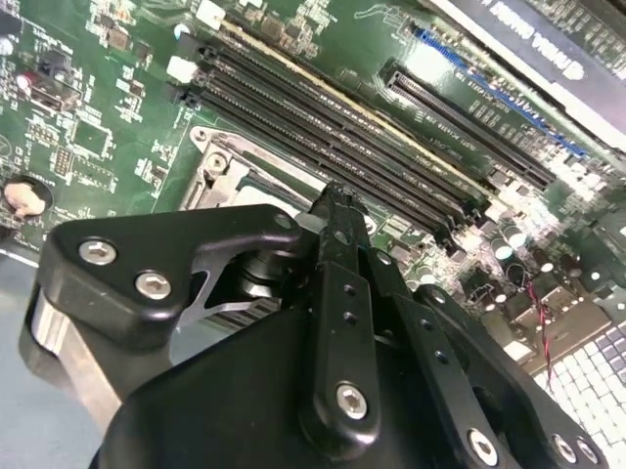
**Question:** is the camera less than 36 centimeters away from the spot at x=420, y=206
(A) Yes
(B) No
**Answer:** A

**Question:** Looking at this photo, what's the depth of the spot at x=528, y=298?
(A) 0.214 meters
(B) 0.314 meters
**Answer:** A

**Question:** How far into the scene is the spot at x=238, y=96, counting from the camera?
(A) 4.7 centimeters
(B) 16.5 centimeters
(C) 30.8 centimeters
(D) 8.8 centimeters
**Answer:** B

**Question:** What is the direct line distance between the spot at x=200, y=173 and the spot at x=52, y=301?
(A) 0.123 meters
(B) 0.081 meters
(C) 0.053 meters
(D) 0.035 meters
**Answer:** A

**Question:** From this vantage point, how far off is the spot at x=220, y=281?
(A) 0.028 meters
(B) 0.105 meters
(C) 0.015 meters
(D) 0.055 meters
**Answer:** B

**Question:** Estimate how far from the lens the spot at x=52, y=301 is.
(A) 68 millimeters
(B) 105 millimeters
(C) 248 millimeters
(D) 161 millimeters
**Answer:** A

